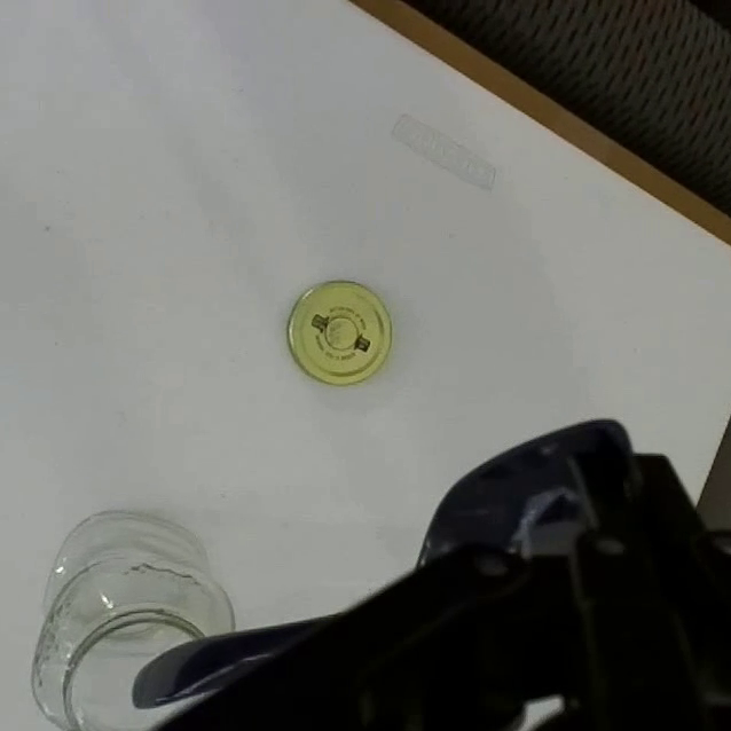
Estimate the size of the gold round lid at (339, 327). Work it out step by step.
True size ≈ 6.5 cm
Opposite edges: (339, 281), (339, 384)
Size in the image = 384 - 281 = 103 px
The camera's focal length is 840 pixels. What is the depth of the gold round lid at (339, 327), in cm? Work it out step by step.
Distance from the camera = focal length * true size / size in the image = 840 * 6.5 / 103 = 53.0 cm
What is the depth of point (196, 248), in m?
0.500
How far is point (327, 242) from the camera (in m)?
0.533
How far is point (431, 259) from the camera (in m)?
0.564
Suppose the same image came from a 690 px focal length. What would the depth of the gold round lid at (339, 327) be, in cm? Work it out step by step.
Distance from the camera = focal length * true size / size in the image = 690 * 6.5 / 103 = 43.5 cm
